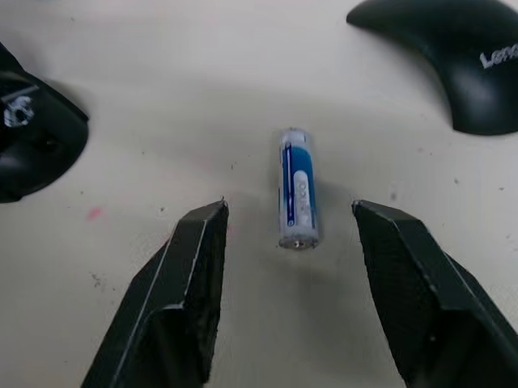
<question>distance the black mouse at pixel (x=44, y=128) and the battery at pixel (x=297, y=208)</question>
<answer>0.115 metres</answer>
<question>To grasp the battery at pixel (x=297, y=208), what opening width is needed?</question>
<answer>0.013 metres</answer>
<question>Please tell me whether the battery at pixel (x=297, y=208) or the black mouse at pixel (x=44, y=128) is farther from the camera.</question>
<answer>the black mouse</answer>
